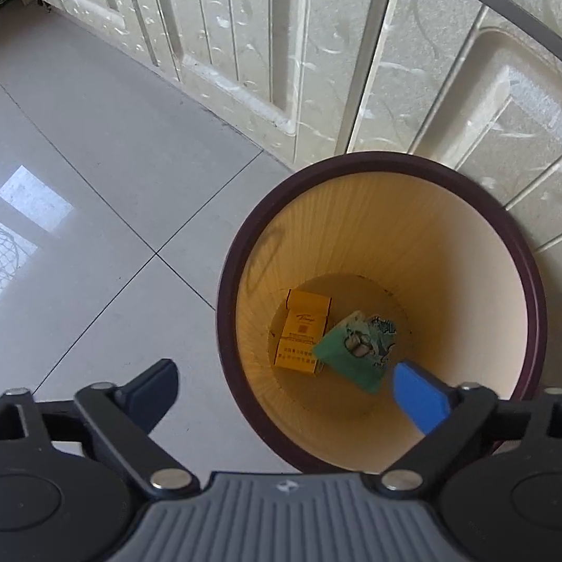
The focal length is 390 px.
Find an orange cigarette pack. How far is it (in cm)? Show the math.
Location: (300, 332)
Endpoints: (294, 370), (310, 292)
Apparent span = √((310 − 294)² + (370 − 292)²) = 80 px
True span ≈ 10.0 cm
Depth = focal length × true span / apparent span = 390 × 10.0 / 80 = 48.8 cm
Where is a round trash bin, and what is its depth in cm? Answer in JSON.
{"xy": [528, 259], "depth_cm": 26.4}
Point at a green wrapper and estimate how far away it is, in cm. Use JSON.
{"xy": [358, 348], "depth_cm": 44.8}
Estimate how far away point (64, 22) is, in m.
0.665
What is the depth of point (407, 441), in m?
0.311
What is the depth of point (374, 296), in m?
0.487
